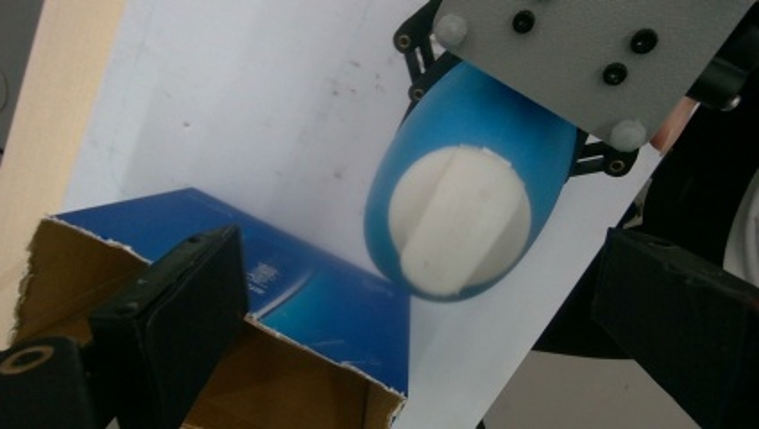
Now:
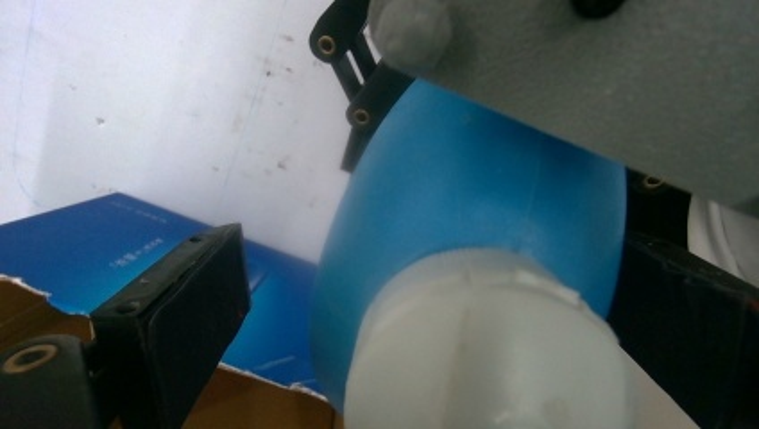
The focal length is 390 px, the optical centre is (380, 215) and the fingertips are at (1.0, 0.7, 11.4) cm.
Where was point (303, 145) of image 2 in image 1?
[358, 158]
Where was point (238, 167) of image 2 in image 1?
[299, 174]
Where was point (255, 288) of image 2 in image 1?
[307, 280]
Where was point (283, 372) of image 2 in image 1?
[336, 351]
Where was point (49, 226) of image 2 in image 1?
[131, 211]
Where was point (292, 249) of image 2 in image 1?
[337, 250]
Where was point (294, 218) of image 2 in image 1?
[344, 223]
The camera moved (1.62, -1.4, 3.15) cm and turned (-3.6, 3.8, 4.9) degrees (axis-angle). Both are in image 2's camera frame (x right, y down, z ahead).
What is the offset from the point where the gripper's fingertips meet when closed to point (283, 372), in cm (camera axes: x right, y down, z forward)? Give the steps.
Match in image 1: (336, 351)
Lens distortion: small
Without the rotation = (336, 351) rotated by (3.6, -3.8, -4.9) degrees = (321, 329)
Parallax in y = 329 - 372 = -43 px
Pixels from centre = 329 - 215 = 114 px
Depth = (focal length * move down - pixels from centre * move ahead) / parallax = (390 * (-1.4) - 114 * 3.15) / (-43) = (-546 - 359.1) / (-43) = -905.1 / (-43) = 21.0 cm
Right of the camera = (x - centre x) * depth / focal length = (283 - 380) * 21.0 / 390 = -5.2 cm
Down from the camera = (y - centre y) * depth / focal length = (372 - 215) * 21.0 / 390 = 8.5 cm
Offset = (right, down, depth) - fingertips = (-5.2, 8.5, 21.0) - (1.0, 0.7, 11.4) = (-6.2, 7.8, 9.6) cm
Between the fingers? no
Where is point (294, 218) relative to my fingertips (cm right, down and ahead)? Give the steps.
Match in image 1: (344, 223)
Lens distortion: small
Without the rotation = (344, 223) rotated by (3.6, -3.8, -4.9) degrees = (317, 203)
Parallax in x = 317 - 294 = 23 px
Pixels from centre = 317 - 380 = -63 px
Depth = (focal length * move right - pixels from centre * move ahead) / parallax = (390 * 1.62 - (-63) * 3.15) / 23 = (631.8 - (-198.45)) / 23 = 830.25 / 23 = 36.1 cm
Right of the camera = (x - centre x) * depth / focal length = (294 - 380) * 36.1 / 390 = -8.0 cm
Down from the camera = (y - centre y) * depth / focal length = (218 - 215) * 36.1 / 390 = 0.3 cm
Offset = (right, down, depth) - fingertips = (-8.0, 0.3, 36.1) - (1.0, 0.7, 11.4) = (-9.0, -0.4, 24.7) cm
Between the fingers? no
